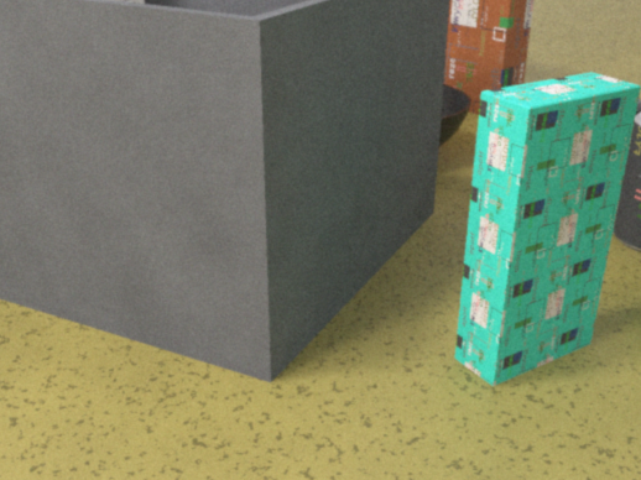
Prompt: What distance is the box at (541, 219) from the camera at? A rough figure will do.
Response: approx. 0.45 m

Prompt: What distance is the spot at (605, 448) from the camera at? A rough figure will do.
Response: approx. 0.43 m

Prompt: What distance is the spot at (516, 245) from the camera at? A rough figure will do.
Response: approx. 0.44 m

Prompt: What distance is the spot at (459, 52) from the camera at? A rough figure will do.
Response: approx. 1.01 m

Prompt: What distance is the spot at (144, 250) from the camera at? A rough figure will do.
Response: approx. 0.50 m

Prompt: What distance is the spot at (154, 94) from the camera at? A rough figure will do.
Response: approx. 0.44 m

